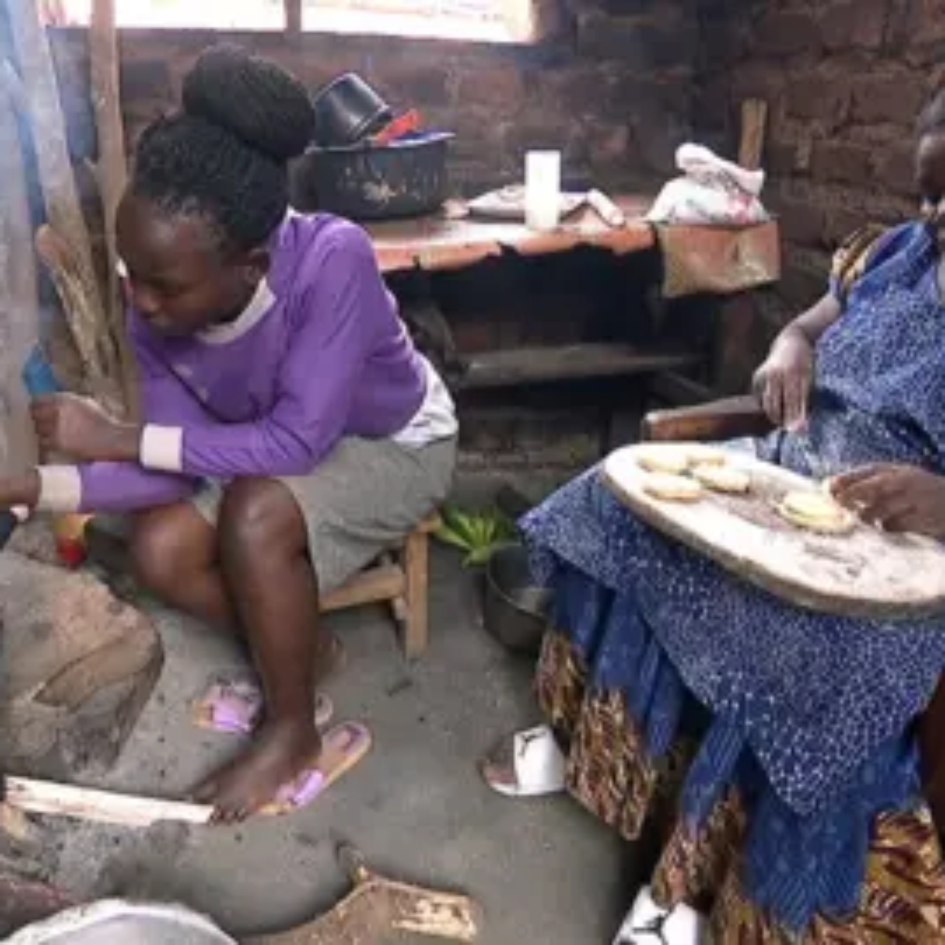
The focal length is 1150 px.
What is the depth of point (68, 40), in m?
1.951
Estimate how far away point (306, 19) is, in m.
2.192
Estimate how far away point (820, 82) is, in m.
2.118
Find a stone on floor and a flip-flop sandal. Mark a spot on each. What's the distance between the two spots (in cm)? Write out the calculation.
Stone on floor: at (47, 666), depth ≈ 135.7 cm
Flip-flop sandal: at (239, 705), depth ≈ 162.4 cm
Gap in the image plane ≈ 20.3 cm
Depth gap = 162.4 - 135.7 = 26.7 cm
Distance = sqrt(gap in the image plane^2 + depth gap^2) = sqrt(20.3^2 + 26.7^2) = 33.5 cm
